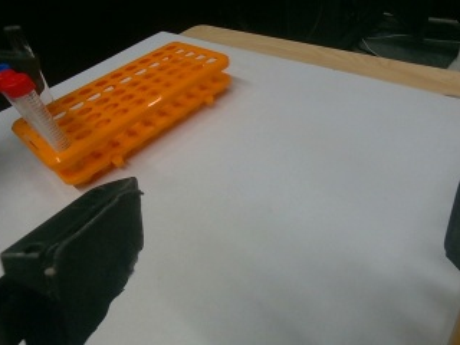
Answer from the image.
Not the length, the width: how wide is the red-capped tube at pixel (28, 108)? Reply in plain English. About 0.023 meters, judging by the image.
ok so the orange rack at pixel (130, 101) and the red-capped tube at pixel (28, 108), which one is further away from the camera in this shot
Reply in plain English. the orange rack
